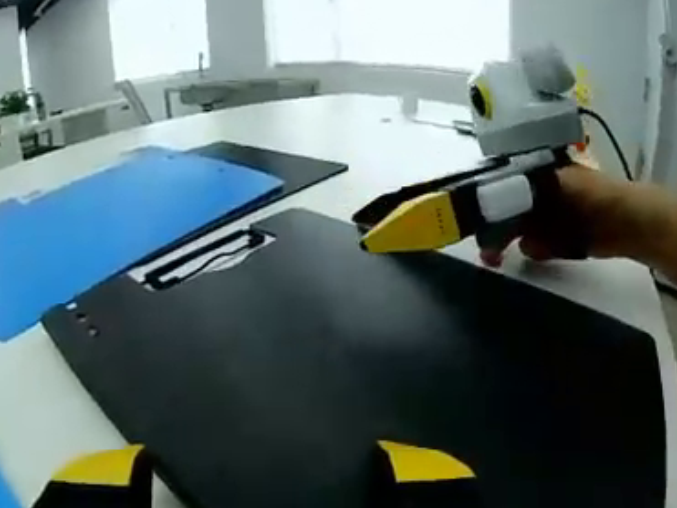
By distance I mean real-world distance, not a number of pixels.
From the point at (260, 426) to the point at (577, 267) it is 11.4 inches.
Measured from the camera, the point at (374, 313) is 8.3 inches away.
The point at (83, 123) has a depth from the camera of 118.5 inches.
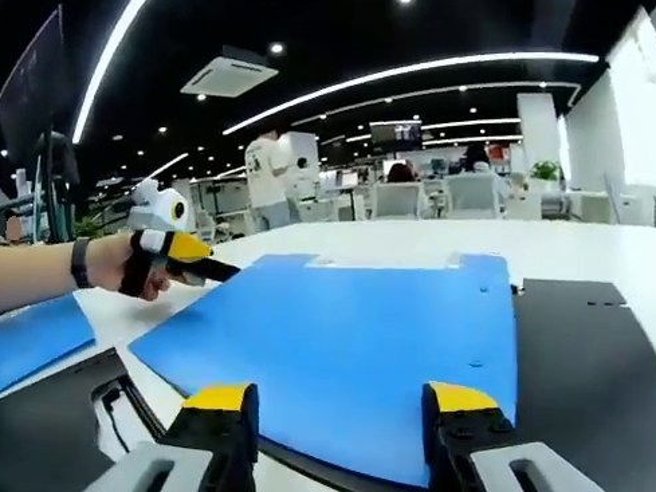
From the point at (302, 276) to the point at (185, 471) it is 10.1 inches.
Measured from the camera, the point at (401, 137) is 123.2 inches away.
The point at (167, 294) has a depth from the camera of 15.3 inches.
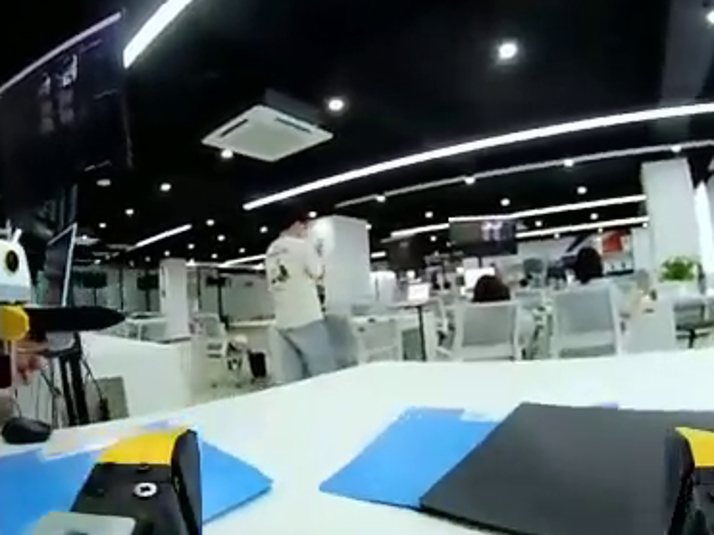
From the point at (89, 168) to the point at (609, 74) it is 157.9 inches.
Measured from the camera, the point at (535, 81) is 128.9 inches away.
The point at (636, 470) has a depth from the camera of 11.1 inches.
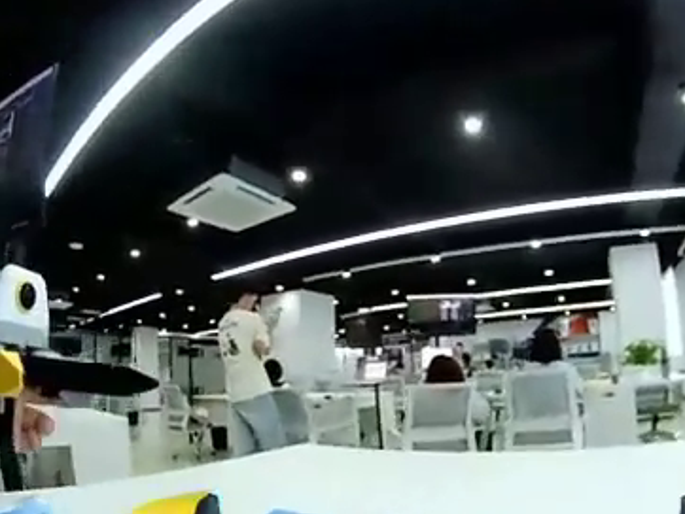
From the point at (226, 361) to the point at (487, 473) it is 92.9 inches.
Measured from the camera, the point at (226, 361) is 106.6 inches away.
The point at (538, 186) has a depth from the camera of 151.8 inches.
